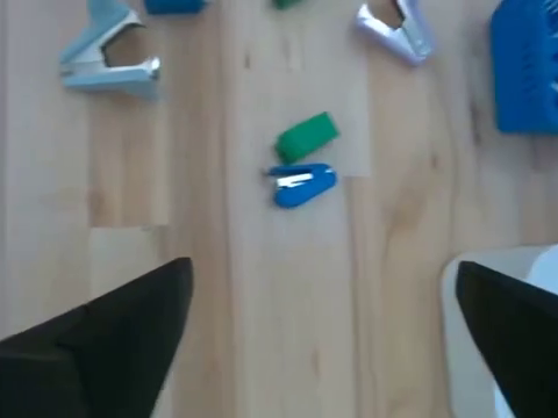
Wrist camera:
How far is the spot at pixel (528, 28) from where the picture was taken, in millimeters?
225 mm from the camera.
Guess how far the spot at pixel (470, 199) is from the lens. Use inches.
About 10.2 in.
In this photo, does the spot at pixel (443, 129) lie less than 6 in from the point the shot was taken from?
no
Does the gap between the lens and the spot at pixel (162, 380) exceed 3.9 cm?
yes
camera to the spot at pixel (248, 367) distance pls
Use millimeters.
Close to 225 mm.
